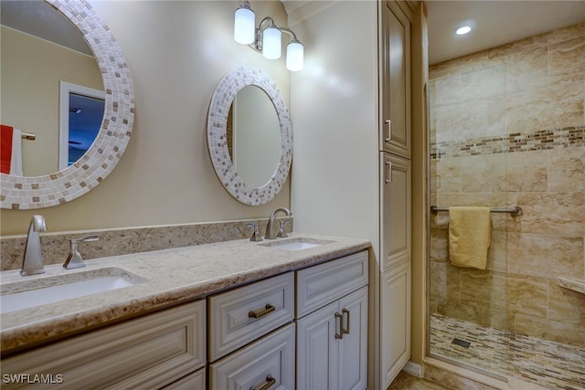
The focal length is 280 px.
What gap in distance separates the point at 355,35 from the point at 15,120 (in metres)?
1.54

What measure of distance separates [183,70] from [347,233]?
3.87 feet

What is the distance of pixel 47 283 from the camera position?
791 mm

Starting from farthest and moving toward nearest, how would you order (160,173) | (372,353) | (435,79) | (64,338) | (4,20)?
1. (435,79)
2. (372,353)
3. (160,173)
4. (4,20)
5. (64,338)

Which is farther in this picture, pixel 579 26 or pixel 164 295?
pixel 579 26

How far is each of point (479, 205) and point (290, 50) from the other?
1987 millimetres

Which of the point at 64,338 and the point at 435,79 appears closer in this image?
the point at 64,338

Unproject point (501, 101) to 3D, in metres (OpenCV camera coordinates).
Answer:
(1.72, -0.77, 2.29)

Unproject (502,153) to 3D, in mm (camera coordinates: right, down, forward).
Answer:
(1717, -337, 2281)

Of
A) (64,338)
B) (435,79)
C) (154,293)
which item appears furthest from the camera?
(435,79)

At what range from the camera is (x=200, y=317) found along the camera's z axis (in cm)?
73

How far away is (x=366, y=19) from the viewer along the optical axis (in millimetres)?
1498

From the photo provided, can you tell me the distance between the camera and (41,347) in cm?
50

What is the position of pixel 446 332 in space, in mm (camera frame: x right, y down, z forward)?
(1218, 1092, 2205)

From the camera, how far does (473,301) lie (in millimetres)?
2379

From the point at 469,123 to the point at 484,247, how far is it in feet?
3.50

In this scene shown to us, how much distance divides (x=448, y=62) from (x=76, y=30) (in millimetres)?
2786

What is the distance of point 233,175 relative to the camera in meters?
1.50

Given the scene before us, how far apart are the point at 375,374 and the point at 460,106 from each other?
2.28 m

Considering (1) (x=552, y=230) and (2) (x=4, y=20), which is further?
(1) (x=552, y=230)

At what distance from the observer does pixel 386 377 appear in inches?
58.5

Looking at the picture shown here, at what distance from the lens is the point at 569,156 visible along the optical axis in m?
2.02

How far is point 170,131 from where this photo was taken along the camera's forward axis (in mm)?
1260
